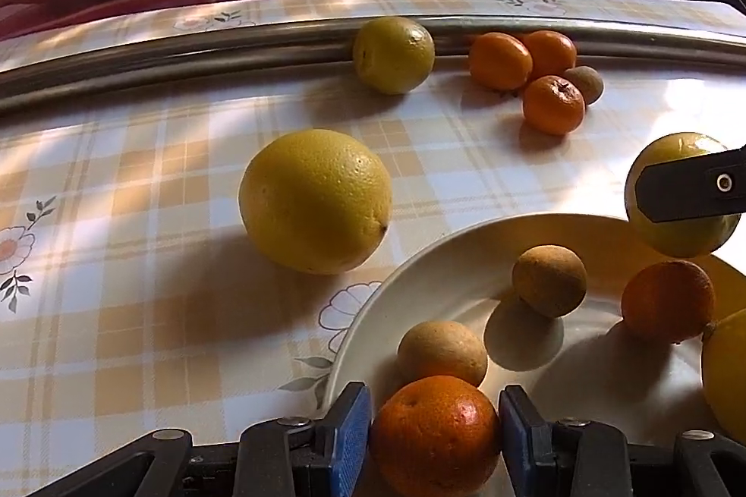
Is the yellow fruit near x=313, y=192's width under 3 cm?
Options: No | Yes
No
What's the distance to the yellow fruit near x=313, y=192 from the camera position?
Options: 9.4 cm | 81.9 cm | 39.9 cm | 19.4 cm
19.4 cm
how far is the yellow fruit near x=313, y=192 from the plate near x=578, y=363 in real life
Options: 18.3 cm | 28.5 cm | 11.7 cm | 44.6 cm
11.7 cm
